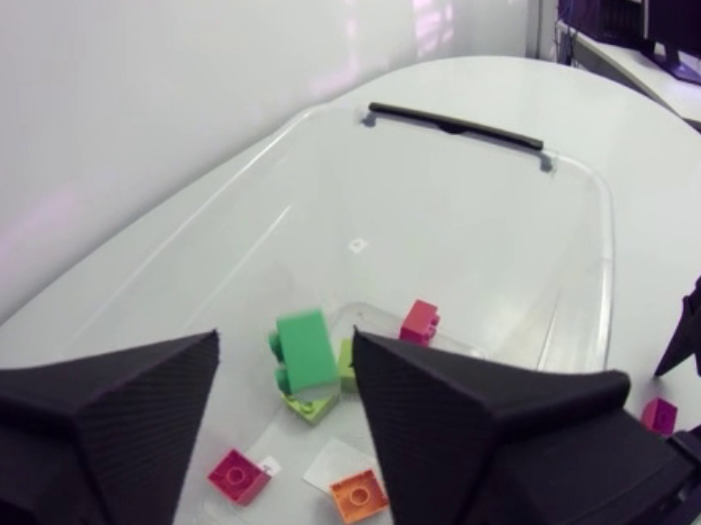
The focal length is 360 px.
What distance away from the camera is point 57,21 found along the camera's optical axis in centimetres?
23.4

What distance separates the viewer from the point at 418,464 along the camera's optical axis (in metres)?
0.068

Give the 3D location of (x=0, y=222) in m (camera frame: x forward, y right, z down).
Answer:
(0.291, -0.422, -0.044)

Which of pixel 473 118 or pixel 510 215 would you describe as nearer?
pixel 510 215

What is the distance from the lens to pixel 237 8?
0.397 metres

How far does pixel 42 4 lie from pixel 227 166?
0.351 metres

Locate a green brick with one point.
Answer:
(303,350)

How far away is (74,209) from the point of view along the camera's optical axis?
0.370m

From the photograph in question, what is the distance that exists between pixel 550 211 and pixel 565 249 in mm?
25

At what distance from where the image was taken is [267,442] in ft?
0.832

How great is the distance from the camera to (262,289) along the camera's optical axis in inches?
8.52

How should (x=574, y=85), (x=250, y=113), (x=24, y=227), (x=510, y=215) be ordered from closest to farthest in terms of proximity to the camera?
(x=510, y=215)
(x=24, y=227)
(x=250, y=113)
(x=574, y=85)

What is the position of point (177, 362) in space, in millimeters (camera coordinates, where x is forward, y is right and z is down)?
(70, -37, 22)

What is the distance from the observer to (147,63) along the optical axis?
0.349m

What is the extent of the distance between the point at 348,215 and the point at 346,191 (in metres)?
0.023

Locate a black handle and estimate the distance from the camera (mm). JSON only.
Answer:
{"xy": [452, 127], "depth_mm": 185}

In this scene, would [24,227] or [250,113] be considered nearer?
[24,227]

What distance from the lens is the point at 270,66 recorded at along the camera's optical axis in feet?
1.613

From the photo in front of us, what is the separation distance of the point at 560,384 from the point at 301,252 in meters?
0.204
